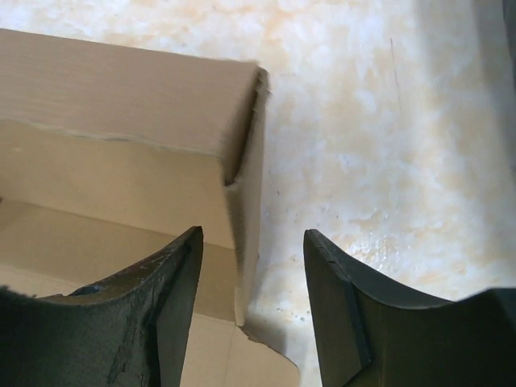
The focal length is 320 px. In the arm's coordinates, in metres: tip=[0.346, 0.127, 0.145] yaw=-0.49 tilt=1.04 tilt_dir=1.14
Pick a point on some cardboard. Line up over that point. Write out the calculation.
Cardboard: pixel (92, 199)
Going straight down, the gripper lands at: (267, 243)
Error right in the image: about -0.145 m
Error up in the image: about 0.035 m
Image right, in the arm's axes = (cos(yaw), sin(yaw)) = (cos(-0.49), sin(-0.49)) = (0.882, -0.471)
Image up, in the arm's axes = (-sin(yaw), cos(yaw)) = (0.471, 0.882)
Move = error right * image right + error up * image up = -0.145 * (0.882, -0.471) + 0.035 * (0.471, 0.882) = (-0.111, 0.099) m
New position = tip + move = (0.346, 0.127) + (-0.111, 0.099) = (0.235, 0.226) m
Length of the move = sqrt((-0.111)^2 + 0.099^2) = 0.149 m
Already lined up (within 0.02 m)? 0.149 >= 0.02, so no
